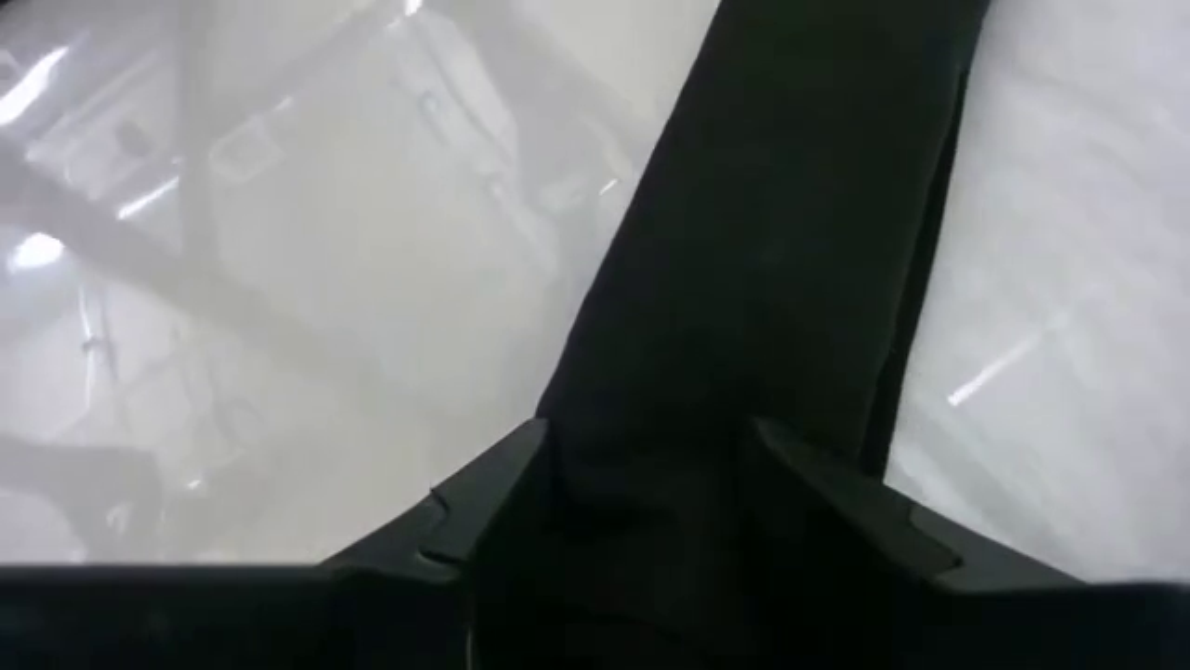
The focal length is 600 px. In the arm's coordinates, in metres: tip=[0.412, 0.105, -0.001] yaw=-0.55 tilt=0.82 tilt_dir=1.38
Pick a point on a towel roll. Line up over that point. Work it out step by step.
Towel roll: pixel (642, 401)
Spot straight below the gripper: (666, 451)
Error right in the image ≈ -0.004 m
Error up in the image ≈ 0.010 m
Image right, in the arm's axes = (cos(yaw), sin(yaw)) = (cos(-0.55), sin(-0.55)) = (0.853, -0.523)
Image up, in the arm's axes = (-sin(yaw), cos(yaw)) = (0.523, 0.853)
Move = error right × image right + error up × image up = -0.004 × (0.853, -0.523) + 0.010 × (0.523, 0.853) = (0.002, 0.011) m
New position = tip + move = (0.412, 0.105) + (0.002, 0.011) = (0.414, 0.116) m
Length of the move = √(0.002² + 0.011²) = 0.011 m
Already lined up (within 0.02 m)? 0.011 < 0.02, so yes
